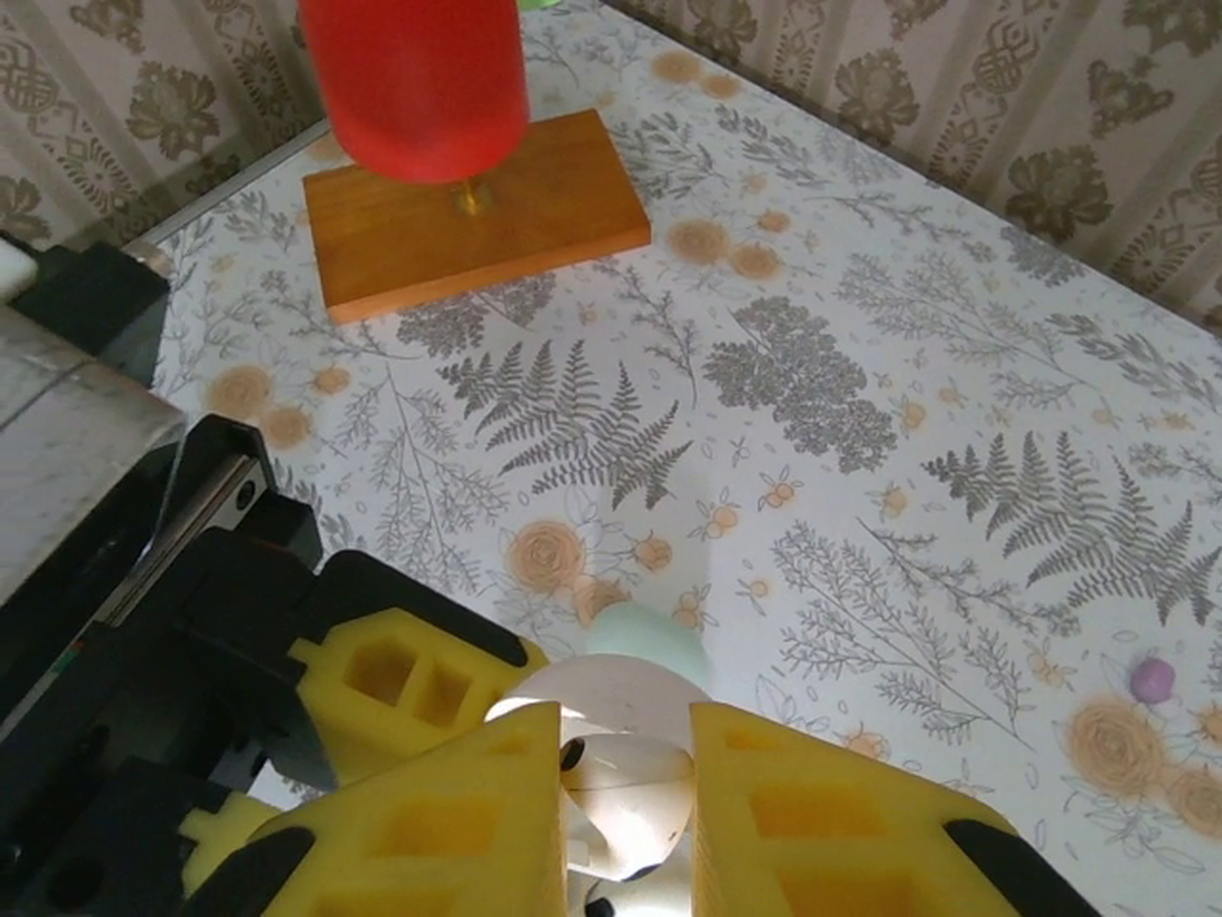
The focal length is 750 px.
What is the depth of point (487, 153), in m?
0.297
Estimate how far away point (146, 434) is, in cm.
6.7
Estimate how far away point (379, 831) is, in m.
0.065
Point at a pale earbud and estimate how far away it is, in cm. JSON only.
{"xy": [631, 784], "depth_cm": 10.4}
